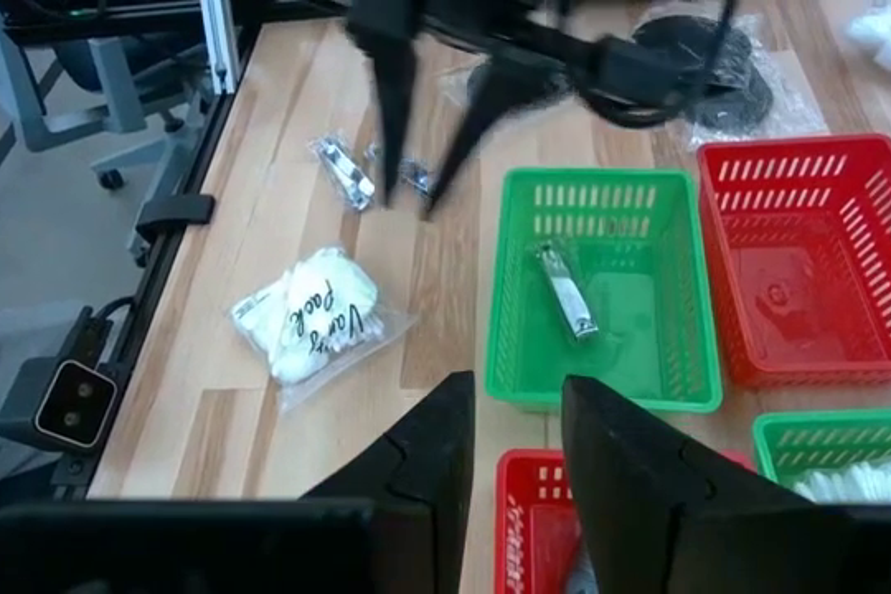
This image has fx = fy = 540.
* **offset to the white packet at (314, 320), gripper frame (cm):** 10.7 left, 7.5 down, 21.4 forward
